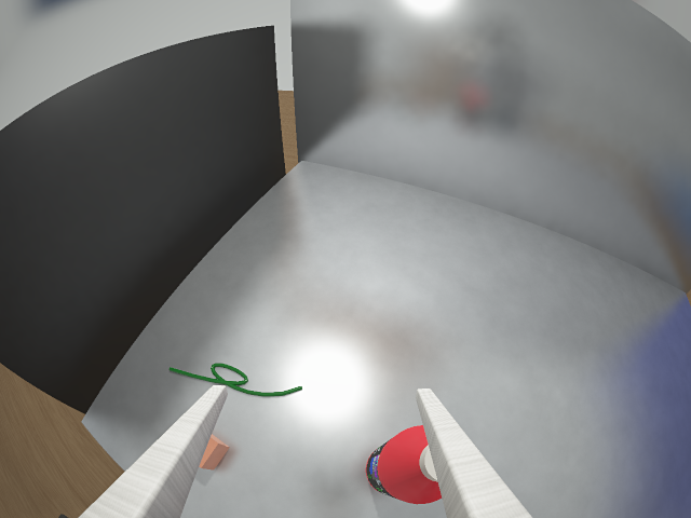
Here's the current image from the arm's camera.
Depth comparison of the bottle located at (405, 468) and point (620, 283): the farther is point (620, 283).
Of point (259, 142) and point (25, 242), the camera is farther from point (259, 142).
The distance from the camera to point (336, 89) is 586 millimetres.
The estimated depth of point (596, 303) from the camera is 448 millimetres.
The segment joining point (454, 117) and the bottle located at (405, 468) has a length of 612 millimetres.
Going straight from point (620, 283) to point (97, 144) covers 1085 millimetres.
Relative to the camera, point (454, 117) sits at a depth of 533 millimetres.
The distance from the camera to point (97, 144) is 285 millimetres.
